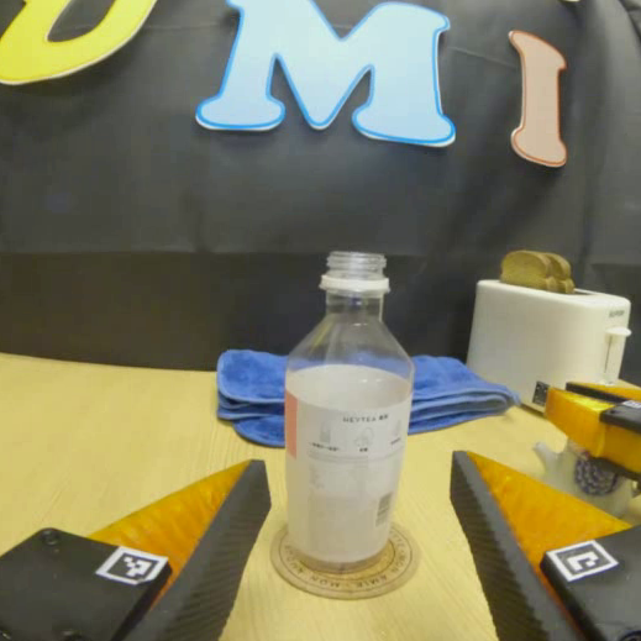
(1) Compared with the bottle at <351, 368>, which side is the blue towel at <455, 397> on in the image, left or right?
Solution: right
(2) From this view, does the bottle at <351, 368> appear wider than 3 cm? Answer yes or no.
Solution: yes
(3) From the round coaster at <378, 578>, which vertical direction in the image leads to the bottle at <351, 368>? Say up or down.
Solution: up
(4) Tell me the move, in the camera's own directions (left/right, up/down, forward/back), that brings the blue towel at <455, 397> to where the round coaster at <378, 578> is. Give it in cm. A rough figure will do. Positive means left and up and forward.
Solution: +11, -6, -26
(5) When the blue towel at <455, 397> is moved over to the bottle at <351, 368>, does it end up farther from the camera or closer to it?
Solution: closer
